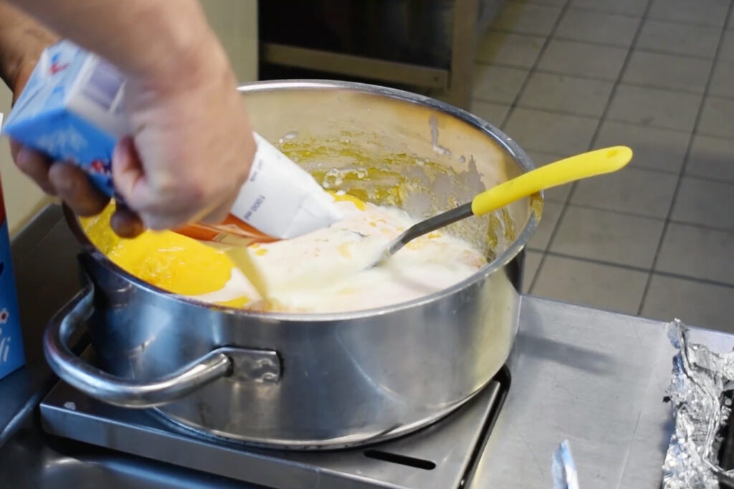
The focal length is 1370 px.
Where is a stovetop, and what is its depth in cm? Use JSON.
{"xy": [289, 467], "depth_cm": 103.7}
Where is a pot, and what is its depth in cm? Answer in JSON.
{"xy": [323, 348], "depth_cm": 96.6}
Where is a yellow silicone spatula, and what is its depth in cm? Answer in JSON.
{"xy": [520, 190], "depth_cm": 107.9}
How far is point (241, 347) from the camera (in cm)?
96.8
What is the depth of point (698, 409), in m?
1.041
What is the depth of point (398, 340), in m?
0.978
